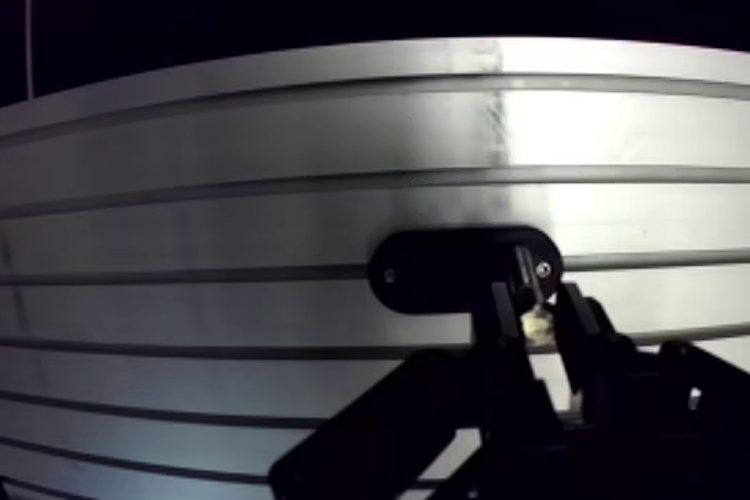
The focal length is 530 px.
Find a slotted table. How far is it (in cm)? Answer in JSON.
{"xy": [685, 139], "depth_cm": 27.1}
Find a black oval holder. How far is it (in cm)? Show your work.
Position in the image: (429, 269)
Edge pixels: (367, 271), (563, 268)
Apparent size = √((563 − 367)² + (271 − 268)²) = 196 px
Real size ≈ 10.5 cm
Distance from the camera = focal length × real size ÷ apparent size = 530 × 10.5 ÷ 196 = 28.4 cm
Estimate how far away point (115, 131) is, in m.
0.269
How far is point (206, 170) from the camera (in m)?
0.275
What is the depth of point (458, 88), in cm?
27.0
